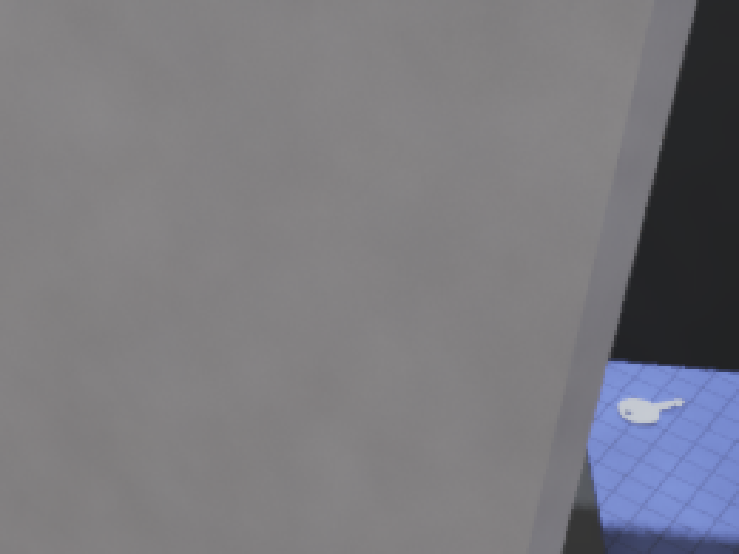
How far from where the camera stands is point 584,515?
0.949 meters

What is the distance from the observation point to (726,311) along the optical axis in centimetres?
89.5

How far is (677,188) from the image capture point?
33.59 inches

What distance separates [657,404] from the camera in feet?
3.459

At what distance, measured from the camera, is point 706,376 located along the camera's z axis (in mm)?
1090

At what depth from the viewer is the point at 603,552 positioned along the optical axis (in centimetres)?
92.6

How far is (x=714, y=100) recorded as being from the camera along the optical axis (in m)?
0.826
